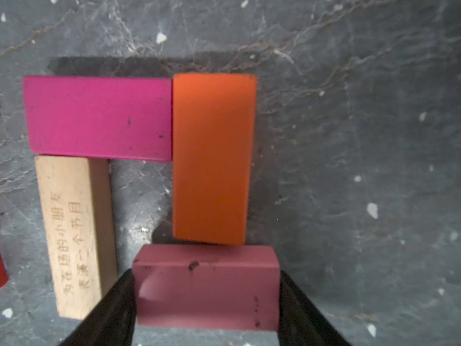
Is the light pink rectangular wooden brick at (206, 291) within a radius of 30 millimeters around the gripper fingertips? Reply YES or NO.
YES
